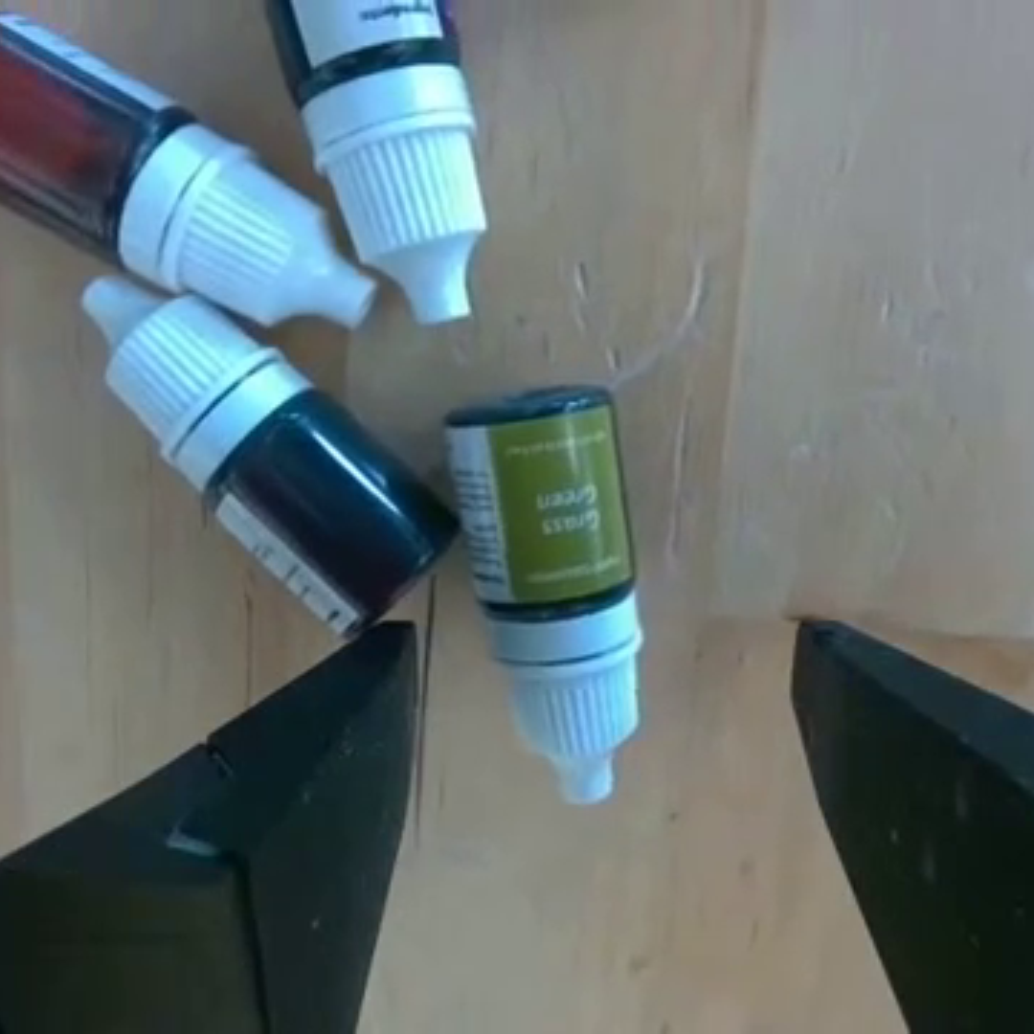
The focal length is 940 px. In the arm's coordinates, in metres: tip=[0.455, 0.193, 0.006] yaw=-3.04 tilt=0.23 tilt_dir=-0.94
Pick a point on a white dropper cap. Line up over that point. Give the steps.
White dropper cap: at (573, 659)
Spot straight below the gripper: (631, 672)
Offset right in the picture ≈ -0.007 m
Offset up in the picture ≈ 0.003 m
Picture right, in the arm's axes = (cos(yaw), sin(yaw)) = (cos(-3.04), sin(-3.04)) = (-0.995, -0.101)
Picture up, in the arm's axes = (-sin(yaw), cos(yaw)) = (0.101, -0.995)
Move = offset right × picture right + offset up × picture up = -0.007 × (-0.995, -0.101) + 0.003 × (0.101, -0.995) = (0.007, -0.002) m
New position = tip + move = (0.455, 0.193) + (0.007, -0.002) = (0.462, 0.191) m
Length of the move = √(0.007² + (-0.002)²) = 0.007 m
Already lined up (within 0.02 m)? 0.007 < 0.02, so yes
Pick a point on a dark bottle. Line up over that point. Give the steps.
Dark bottle: at (317, 498)
Spot straight below the gripper: (631, 672)
Offset right in the picture ≈ -0.034 m
Offset up in the picture ≈ 0.021 m
Picture right, in the arm's axes = (cos(yaw), sin(yaw)) = (cos(-3.04), sin(-3.04)) = (-0.995, -0.101)
Picture up, in the arm's axes = (-sin(yaw), cos(yaw)) = (0.101, -0.995)
Move = offset right × picture right + offset up × picture up = -0.034 × (-0.995, -0.101) + 0.021 × (0.101, -0.995) = (0.036, -0.017) m
New position = tip + move = (0.455, 0.193) + (0.036, -0.017) = (0.491, 0.176) m
Length of the move = √(0.036² + (-0.017)²) = 0.040 m
Already lined up (within 0.02 m)? 0.040 ≥ 0.02, so no
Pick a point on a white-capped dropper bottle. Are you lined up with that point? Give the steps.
White-capped dropper bottle: at (366, 47)
Spot straight below the gripper: (631, 672)
Offset right in the picture ≈ -0.026 m
Offset up in the picture ≈ 0.066 m
Picture right, in the arm's axes = (cos(yaw), sin(yaw)) = (cos(-3.04), sin(-3.04)) = (-0.995, -0.101)
Picture up, in the arm's axes = (-sin(yaw), cos(yaw)) = (0.101, -0.995)
Move = offset right × picture right + offset up × picture up = -0.026 × (-0.995, -0.101) + 0.066 × (0.101, -0.995) = (0.033, -0.063) m
New position = tip + move = (0.455, 0.193) + (0.033, -0.063) = (0.488, 0.130) m
Length of the move = √(0.033² + (-0.063)²) = 0.071 m
Lined up (within 0.02 m)? 0.071 ≥ 0.02, so no
